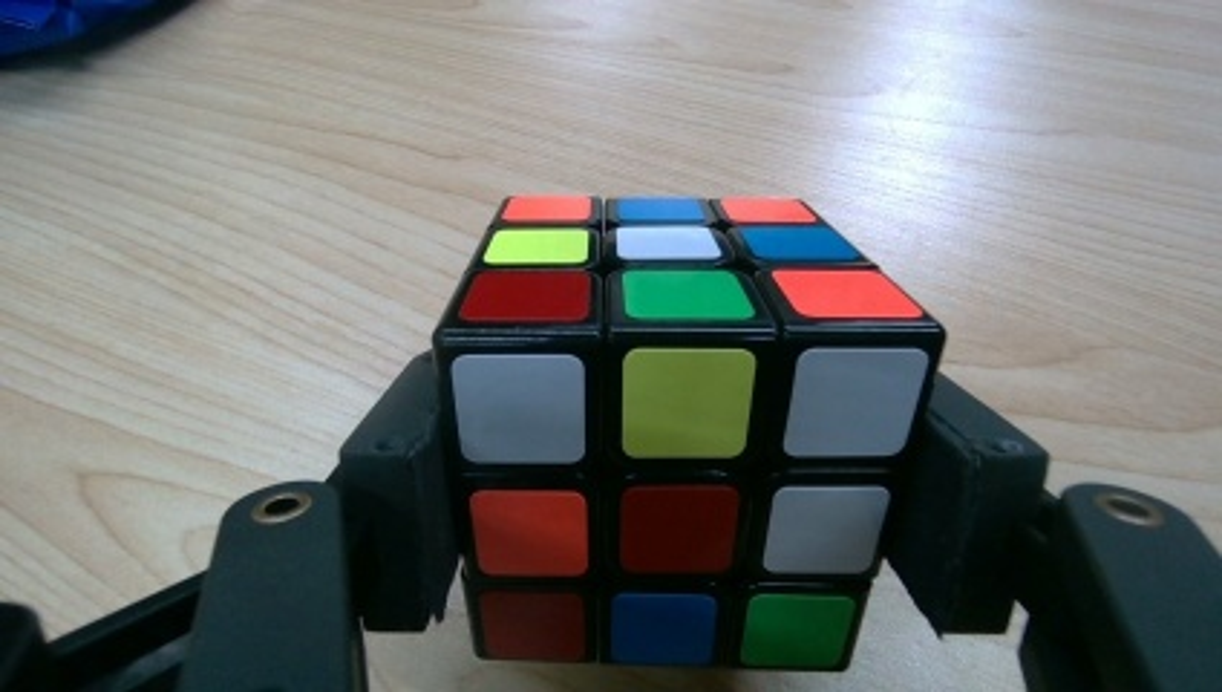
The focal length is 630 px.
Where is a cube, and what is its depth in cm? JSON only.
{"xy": [687, 402], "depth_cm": 7.0}
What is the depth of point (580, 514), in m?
0.08
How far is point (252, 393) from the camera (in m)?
0.15
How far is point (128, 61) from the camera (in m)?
0.24
